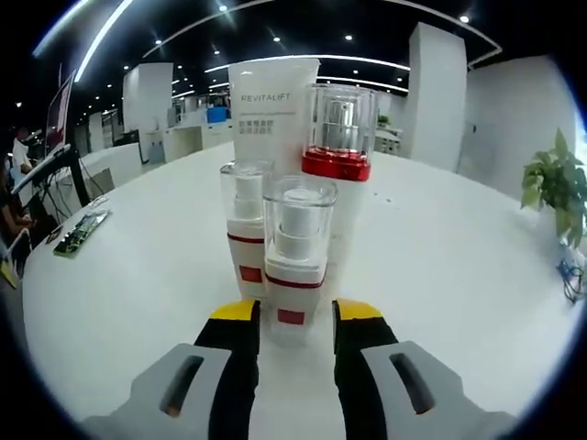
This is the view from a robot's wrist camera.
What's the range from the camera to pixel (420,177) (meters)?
The depth is 0.527 metres.
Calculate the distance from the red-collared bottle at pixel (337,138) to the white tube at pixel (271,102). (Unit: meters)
roughly 0.045 metres
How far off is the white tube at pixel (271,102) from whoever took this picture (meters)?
Close to 0.099 metres.
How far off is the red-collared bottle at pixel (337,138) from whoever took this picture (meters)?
Its depth is about 0.093 metres.
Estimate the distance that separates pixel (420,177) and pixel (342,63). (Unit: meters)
roughly 5.431 metres
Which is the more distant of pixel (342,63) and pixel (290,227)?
Pixel (342,63), by depth.
